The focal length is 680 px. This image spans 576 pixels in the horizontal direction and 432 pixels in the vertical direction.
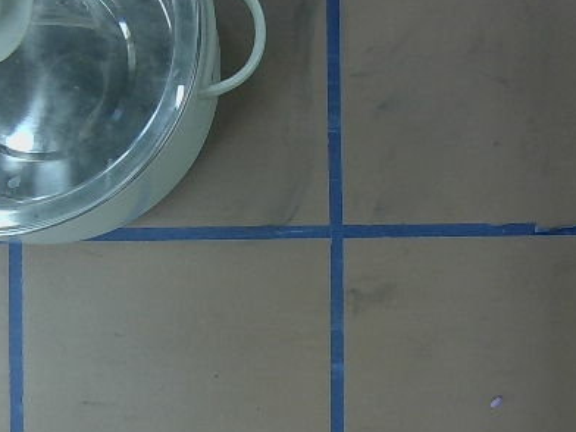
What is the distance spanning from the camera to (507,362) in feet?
1.72

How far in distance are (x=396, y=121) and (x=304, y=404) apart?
0.23m

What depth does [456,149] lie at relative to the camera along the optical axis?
0.53 m

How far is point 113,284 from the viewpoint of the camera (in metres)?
0.51

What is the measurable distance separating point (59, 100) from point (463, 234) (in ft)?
1.01

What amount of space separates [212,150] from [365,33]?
148 mm

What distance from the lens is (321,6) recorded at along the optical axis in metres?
0.53

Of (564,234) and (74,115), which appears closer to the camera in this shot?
(74,115)

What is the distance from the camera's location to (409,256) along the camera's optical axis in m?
0.52

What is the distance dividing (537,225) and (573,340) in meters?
0.09

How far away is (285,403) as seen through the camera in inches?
20.30

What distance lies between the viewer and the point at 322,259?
520 millimetres

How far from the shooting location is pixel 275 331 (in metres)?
0.52

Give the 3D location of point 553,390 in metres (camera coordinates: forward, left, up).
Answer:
(0.524, -0.205, -0.135)

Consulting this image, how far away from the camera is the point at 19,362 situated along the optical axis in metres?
0.51

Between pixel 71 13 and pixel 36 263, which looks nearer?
pixel 71 13

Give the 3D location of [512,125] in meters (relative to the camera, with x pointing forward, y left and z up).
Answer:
(0.528, -0.172, 0.069)

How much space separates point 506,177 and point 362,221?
0.381 ft

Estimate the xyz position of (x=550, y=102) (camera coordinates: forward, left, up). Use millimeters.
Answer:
(530, -202, 88)

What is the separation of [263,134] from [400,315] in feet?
0.57

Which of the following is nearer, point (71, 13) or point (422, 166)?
point (71, 13)
